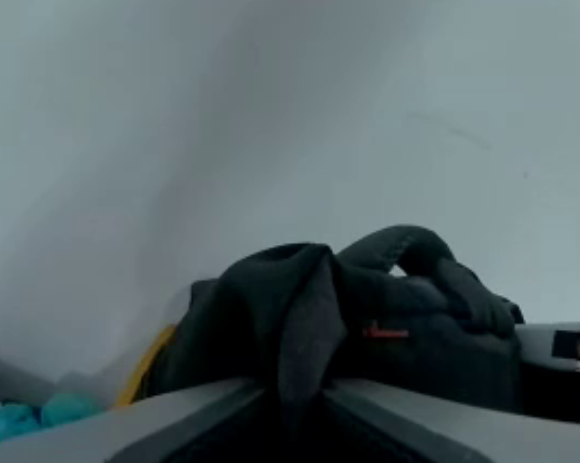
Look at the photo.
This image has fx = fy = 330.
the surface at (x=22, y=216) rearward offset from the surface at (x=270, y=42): 8.7 cm
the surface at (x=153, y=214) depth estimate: 42.8 cm
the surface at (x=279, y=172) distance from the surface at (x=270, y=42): 15.7 cm
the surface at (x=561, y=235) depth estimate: 42.1 cm
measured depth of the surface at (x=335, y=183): 40.7 cm
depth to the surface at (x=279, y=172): 40.4 cm
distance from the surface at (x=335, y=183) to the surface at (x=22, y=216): 47.5 cm
